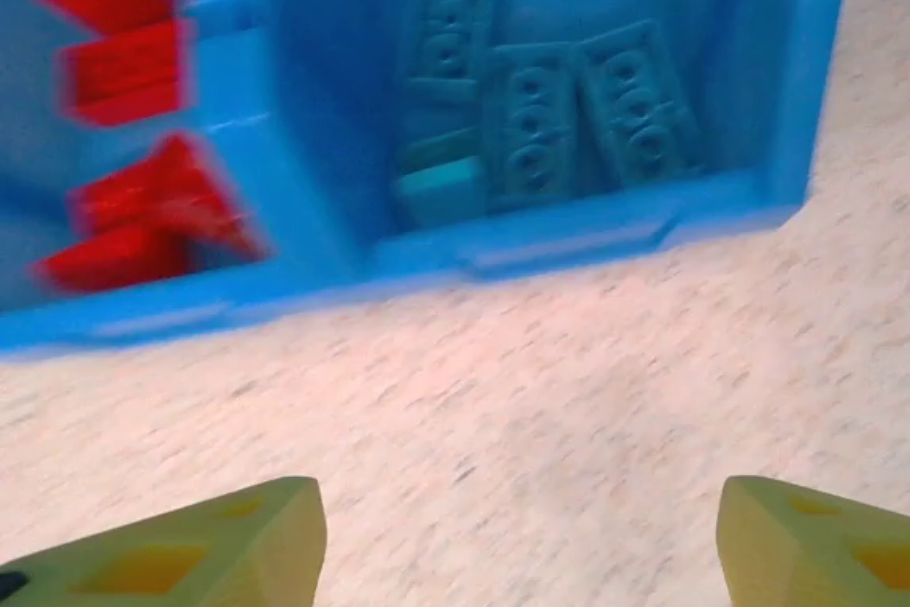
Question: With respect to the gripper, is the red lego @ (132,255) located on the left or on the right?
Answer: left

Question: Guess how far the red lego @ (132,255) is from the lens. Answer in cm. Round it.
Answer: 24

